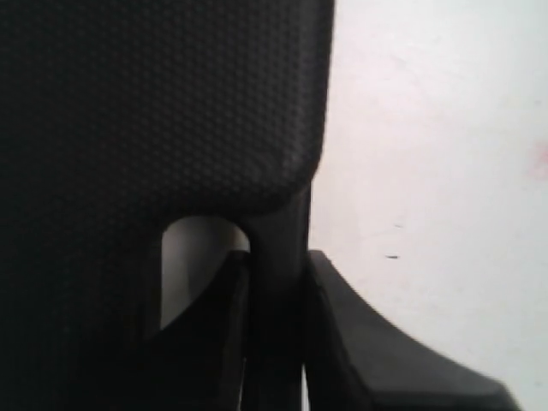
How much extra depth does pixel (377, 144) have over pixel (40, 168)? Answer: about 0.065 metres
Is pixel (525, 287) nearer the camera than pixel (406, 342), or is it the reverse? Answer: pixel (406, 342)
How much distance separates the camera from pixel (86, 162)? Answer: about 0.077 metres
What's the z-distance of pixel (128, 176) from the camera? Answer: about 0.078 metres
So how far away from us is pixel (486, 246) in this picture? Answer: about 0.152 metres
